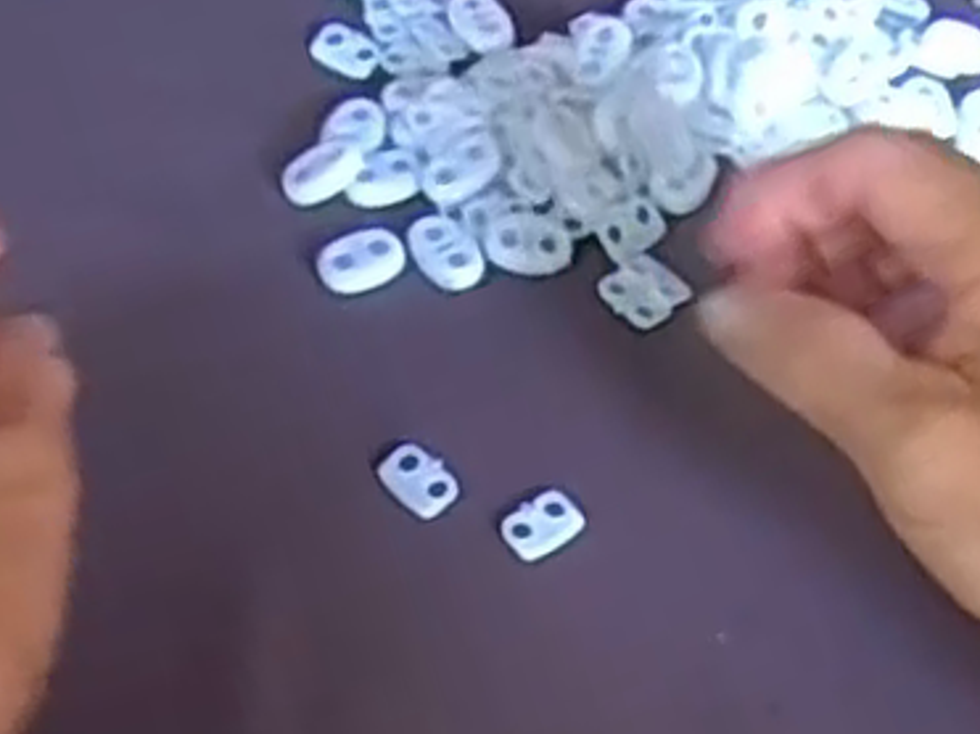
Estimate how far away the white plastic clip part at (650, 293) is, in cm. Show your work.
Opposite edges: (618, 264), (671, 320)
Actual size ≈ 2.0 cm
Size in the image = √((671 - 618)² + (320 - 264)²) = 77 px
Focal length ≈ 1700 px
Distance from the camera = focal length × actual size / size in the image = 1700 × 2.0 / 77 = 44.2 cm
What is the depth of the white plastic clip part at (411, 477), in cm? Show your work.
Opposite edges: (387, 450), (448, 511)
Actual size ≈ 2.0 cm
Size in the image = √((448 - 387)² + (511 - 450)²) = 86 px
Distance from the camera = focal length × actual size / size in the image = 1700 × 2.0 / 86 = 39.5 cm
